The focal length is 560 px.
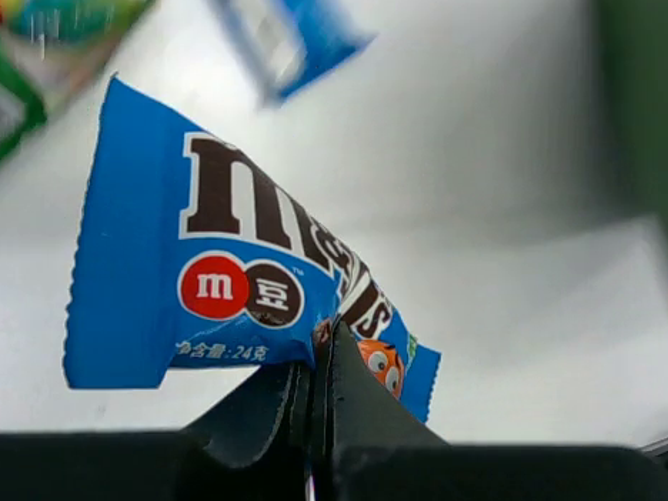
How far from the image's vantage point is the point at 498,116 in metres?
0.342

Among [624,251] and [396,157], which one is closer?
[396,157]

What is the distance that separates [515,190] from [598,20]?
0.119m

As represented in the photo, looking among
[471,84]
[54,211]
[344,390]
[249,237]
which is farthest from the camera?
[471,84]

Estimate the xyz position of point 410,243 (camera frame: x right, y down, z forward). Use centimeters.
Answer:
(4.6, -0.4, 33.4)

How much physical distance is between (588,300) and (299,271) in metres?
0.346

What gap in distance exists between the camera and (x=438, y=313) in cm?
35.4

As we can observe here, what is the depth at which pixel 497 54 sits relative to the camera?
0.332 m

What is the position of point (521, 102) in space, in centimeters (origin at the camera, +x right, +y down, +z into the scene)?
(11.7, -9.2, 34.6)

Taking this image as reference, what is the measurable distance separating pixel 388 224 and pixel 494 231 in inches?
3.12

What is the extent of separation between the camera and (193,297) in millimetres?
110

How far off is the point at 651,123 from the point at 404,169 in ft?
0.481

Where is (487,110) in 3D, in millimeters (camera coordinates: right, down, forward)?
(93, -85, 337)

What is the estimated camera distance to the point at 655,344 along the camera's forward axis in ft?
1.487

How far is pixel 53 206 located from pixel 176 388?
0.348 feet

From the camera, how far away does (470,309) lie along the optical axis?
0.363m

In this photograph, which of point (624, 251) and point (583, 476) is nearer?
point (583, 476)

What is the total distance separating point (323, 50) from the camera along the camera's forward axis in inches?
11.31

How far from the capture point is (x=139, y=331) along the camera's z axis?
104 mm

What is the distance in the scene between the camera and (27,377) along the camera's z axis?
0.265m

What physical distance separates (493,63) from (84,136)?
9.04 inches

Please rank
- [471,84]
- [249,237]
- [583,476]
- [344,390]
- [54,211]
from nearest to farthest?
[583,476], [344,390], [249,237], [54,211], [471,84]

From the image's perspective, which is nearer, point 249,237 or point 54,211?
point 249,237
